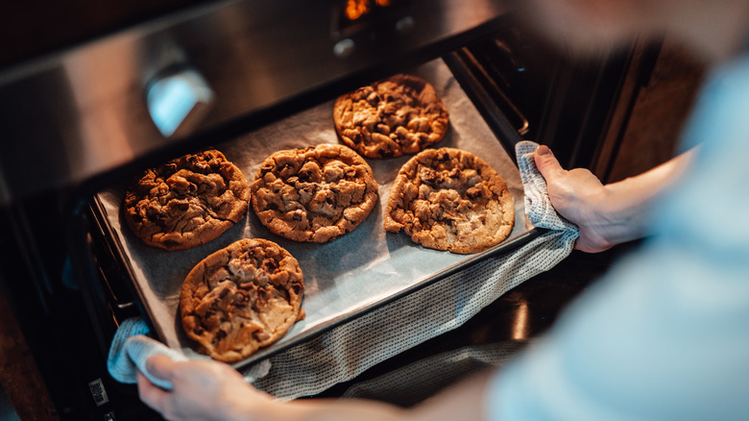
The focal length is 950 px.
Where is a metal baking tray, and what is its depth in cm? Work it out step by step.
Position in the image: (329, 263)
Edges: (133, 283), (518, 171)
Span in pixels = √((518 − 133)² + (283 − 171)²) = 401 px
Physical span ≈ 38.3 cm
Depth = focal length × physical span / span in pixels = 950 × 38.3 / 401 = 90.7 cm
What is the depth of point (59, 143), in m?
0.621
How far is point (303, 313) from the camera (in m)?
0.859
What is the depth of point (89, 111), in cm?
62.2
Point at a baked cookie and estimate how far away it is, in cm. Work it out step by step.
Position in the image: (450, 202)
Edges: (390, 189), (514, 216)
Span in pixels = √((514 − 390)² + (216 − 189)²) = 127 px
Physical span ≈ 12.6 cm
Depth = focal length × physical span / span in pixels = 950 × 12.6 / 127 = 94.3 cm
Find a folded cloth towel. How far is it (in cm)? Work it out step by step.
Position in the image: (361, 330)
Edges: (119, 380), (576, 237)
Span in pixels = √((576 − 119)² + (380 − 237)²) = 479 px
Physical span ≈ 45.3 cm
Depth = focal length × physical span / span in pixels = 950 × 45.3 / 479 = 89.8 cm
